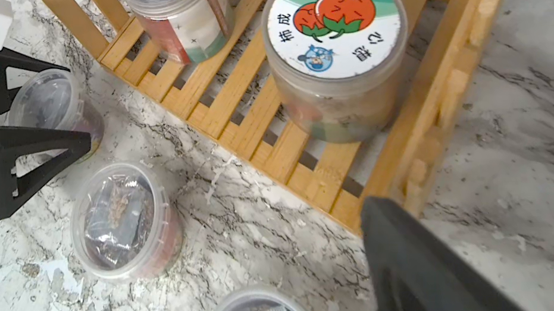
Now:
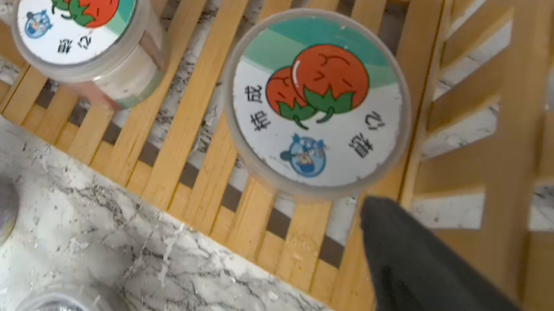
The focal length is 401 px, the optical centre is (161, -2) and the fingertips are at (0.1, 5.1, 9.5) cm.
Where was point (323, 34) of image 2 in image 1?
out of view
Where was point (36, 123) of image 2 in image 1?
[124, 70]
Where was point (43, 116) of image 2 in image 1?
[129, 66]
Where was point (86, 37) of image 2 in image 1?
out of view
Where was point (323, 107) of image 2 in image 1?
[336, 29]
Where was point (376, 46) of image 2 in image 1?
out of view
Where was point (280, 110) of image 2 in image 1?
[302, 30]
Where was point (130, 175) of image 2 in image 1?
[191, 111]
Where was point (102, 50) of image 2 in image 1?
out of view
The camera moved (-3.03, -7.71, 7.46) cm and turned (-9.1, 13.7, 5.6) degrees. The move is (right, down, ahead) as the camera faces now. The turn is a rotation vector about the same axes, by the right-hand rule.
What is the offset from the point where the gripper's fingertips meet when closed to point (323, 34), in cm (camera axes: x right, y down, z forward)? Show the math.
In image 1: out of view, so can't triangulate
Estimated depth: about 19.9 cm
Right of the camera = (x - centre x) * depth / focal length = (323 - 161) * 19.9 / 401 = 8.0 cm
Down from the camera = (y - centre y) * depth / focal length = (34 - (-2)) * 19.9 / 401 = 1.8 cm
Offset = (right, down, depth) - fingertips = (8.0, 1.8, 19.9) - (0.1, 5.1, 9.5) = (7.9, -3.3, 10.4) cm
Is that point where the fingertips would close? no
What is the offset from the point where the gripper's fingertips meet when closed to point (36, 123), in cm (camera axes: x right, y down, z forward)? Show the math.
In image 1: (124, 70)
Lens distortion: small
Without the rotation = (124, 70) rotated by (9.1, -13.7, -5.6) degrees = (29, 16)
Shift in y = 16 - 123 = -107 px
Pixels from centre = 16 - (-2) = 18 px
Depth = (focal length * move down - pixels from centre * move ahead) / shift = (401 * (-7.71) - 18 * 7.46) / (-107) = (-3091.71 - 134.28) / (-107) = -3225.99 / (-107) = 30.1 cm
Right of the camera: about -9.4 cm
Down from the camera: about 8.8 cm
Offset = (right, down, depth) - fingertips = (-9.4, 8.8, 30.1) - (0.1, 5.1, 9.5) = (-9.5, 3.7, 20.6) cm
Is that point where the fingertips would close? no
